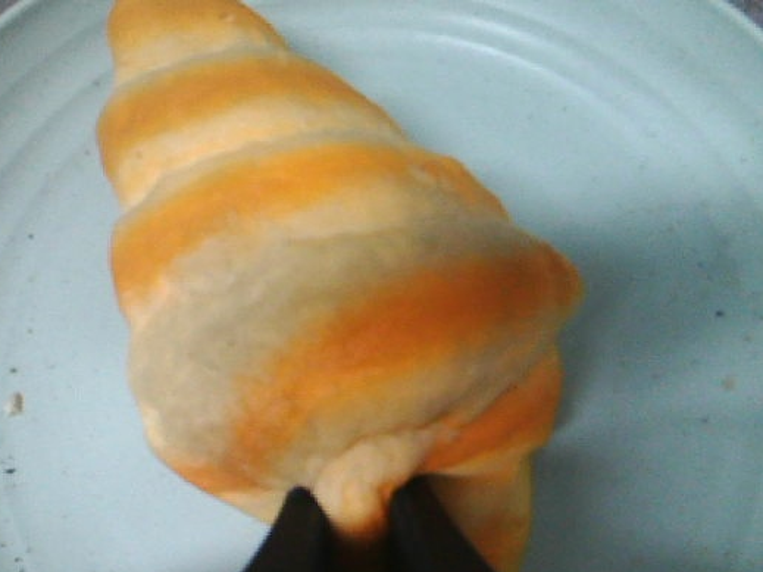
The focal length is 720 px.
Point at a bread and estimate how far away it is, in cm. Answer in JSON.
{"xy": [346, 316], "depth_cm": 10.2}
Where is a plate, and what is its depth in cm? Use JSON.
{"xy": [646, 133], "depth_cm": 16.1}
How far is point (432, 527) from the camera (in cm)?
9.5
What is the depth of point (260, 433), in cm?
10.3
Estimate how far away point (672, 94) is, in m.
0.16
